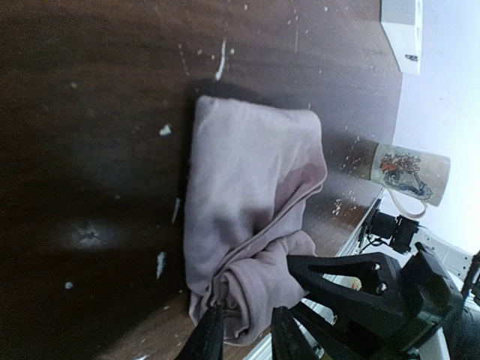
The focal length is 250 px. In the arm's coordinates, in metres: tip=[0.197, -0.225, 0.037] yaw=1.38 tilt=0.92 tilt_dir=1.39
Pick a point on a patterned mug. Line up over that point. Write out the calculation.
Patterned mug: at (417, 174)
Spot straight below the gripper: (239, 310)
Error right in the picture ~ 0.386 m
Error up in the picture ~ -0.046 m (measured in the arm's xy plane; from this camera angle, the point appears above the landing spot)
Picture right, in the arm's axes = (cos(yaw), sin(yaw)) = (cos(1.38), sin(1.38)) = (0.190, 0.982)
Picture up, in the arm's axes = (-sin(yaw), cos(yaw)) = (-0.982, 0.190)
Move = error right * picture right + error up * picture up = 0.386 * (0.190, 0.982) + (-0.046) * (-0.982, 0.190) = (0.119, 0.370) m
New position = tip + move = (0.197, -0.225) + (0.119, 0.370) = (0.316, 0.145) m
Length of the move = sqrt(0.119**2 + 0.370**2) = 0.389 m
Lined up already (within 0.02 m)? 0.389 >= 0.02, so no
